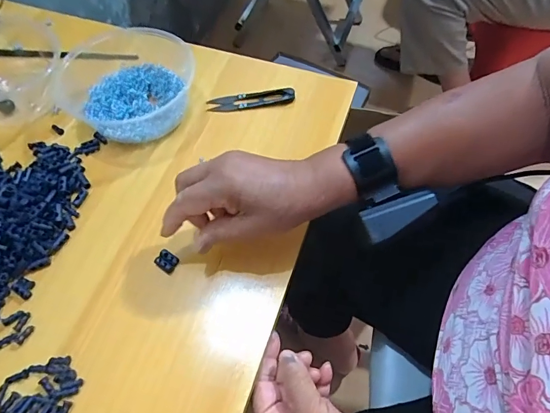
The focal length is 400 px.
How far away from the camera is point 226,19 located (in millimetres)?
1290

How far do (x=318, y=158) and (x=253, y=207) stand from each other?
7.2cm

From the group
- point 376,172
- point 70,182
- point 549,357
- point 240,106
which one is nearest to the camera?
point 549,357

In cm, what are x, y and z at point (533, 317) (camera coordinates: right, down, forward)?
(14.6, 6.3, 21.5)

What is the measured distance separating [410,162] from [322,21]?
0.95 meters

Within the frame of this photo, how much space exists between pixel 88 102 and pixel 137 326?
10.18 inches

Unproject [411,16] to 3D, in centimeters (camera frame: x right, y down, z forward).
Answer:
(26.6, -36.7, 76.6)

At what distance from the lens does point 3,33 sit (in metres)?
0.53

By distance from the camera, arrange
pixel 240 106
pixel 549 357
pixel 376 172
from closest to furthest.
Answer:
pixel 549 357, pixel 376 172, pixel 240 106

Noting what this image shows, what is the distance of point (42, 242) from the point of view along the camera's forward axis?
0.38m

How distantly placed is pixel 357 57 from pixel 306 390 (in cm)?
121.3

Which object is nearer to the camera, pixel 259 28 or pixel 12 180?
pixel 12 180

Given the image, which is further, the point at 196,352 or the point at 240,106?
the point at 240,106

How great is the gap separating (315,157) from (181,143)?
0.582ft

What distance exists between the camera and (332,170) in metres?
0.33

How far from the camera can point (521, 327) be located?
0.23 meters

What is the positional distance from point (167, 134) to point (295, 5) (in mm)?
1109

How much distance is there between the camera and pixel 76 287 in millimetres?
364

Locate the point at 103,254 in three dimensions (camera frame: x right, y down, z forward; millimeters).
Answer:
(-160, 45, 379)

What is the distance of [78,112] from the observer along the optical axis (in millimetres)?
458

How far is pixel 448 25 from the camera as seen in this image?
0.78 metres

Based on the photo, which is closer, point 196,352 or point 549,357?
point 549,357

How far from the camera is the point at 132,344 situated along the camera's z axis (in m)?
0.34
